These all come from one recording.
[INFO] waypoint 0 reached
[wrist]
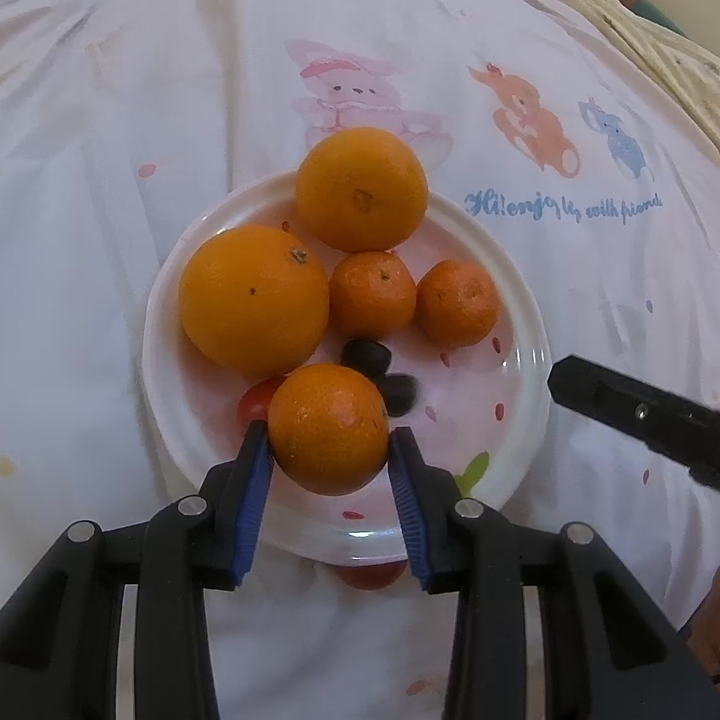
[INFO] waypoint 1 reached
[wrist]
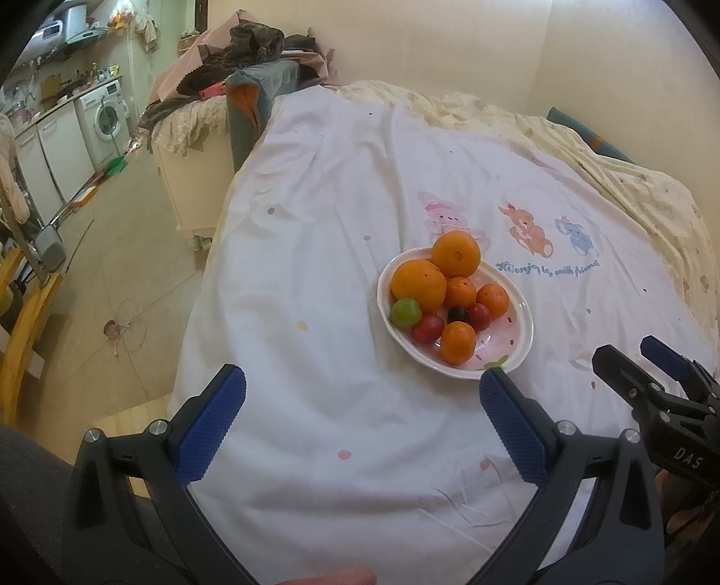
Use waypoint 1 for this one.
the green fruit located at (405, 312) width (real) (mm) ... 35
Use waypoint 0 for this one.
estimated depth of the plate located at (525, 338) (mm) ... 189
